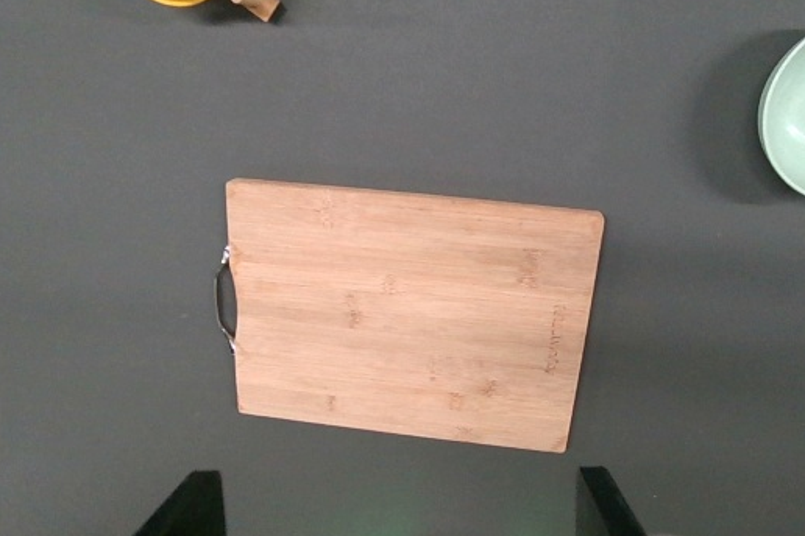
Prompt: What's the approach-axis offset to the board seen at (415, 315) from the fingertips? No need to be exact. Tell me briefly.
Response: About 0.39 meters, forward only.

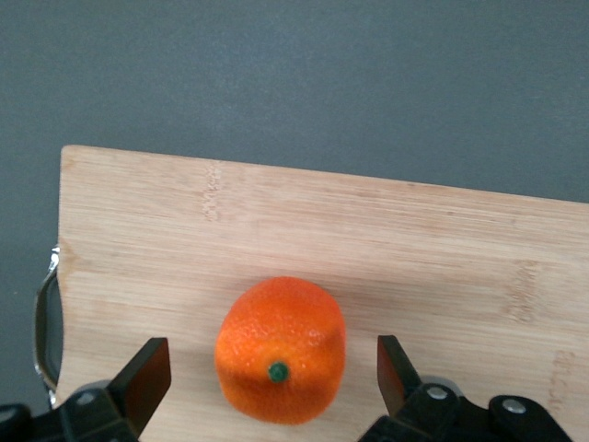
Prompt: What's the approach-axis offset to the board seen at (475, 275) from the fingertips? No need to be exact. Tell me briefly.
Response: About 0.04 meters, forward only.

